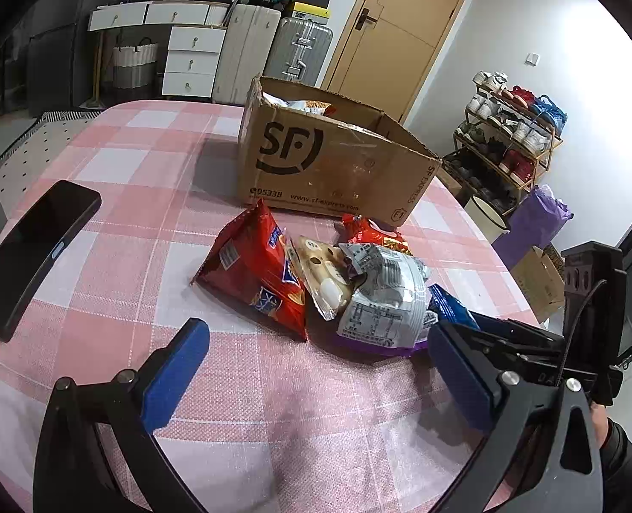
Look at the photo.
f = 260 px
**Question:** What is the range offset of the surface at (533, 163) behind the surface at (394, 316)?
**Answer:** Compared with the surface at (394, 316), the surface at (533, 163) is farther from the lens by 48.0 inches.

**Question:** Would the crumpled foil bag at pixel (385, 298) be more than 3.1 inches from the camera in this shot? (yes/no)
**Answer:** Yes

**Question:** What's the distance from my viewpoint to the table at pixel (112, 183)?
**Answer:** In this image, the depth of the table at pixel (112, 183) is roughly 10.1 inches.

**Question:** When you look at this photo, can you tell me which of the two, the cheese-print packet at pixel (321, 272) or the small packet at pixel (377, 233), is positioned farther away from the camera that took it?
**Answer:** From the camera's viewpoint, the farther of the cheese-print packet at pixel (321, 272) and the small packet at pixel (377, 233) is the small packet.

